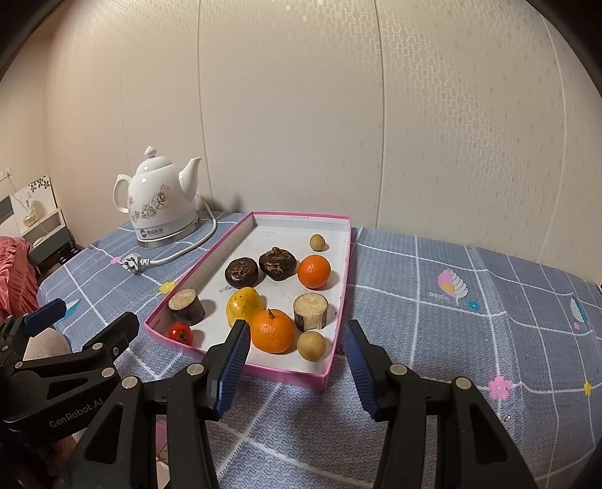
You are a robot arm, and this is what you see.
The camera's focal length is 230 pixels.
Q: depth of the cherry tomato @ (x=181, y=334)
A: Roughly 19.4 centimetres.
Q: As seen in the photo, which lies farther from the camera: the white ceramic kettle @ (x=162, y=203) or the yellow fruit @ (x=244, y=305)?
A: The white ceramic kettle.
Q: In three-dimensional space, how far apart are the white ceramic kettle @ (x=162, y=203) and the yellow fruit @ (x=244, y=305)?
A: Roughly 28.6 centimetres.
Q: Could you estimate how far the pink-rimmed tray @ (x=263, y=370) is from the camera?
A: Roughly 16.4 centimetres.
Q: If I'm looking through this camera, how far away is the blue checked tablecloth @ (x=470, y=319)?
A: Roughly 21.0 centimetres.
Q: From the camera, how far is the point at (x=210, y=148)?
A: Roughly 46.0 centimetres.
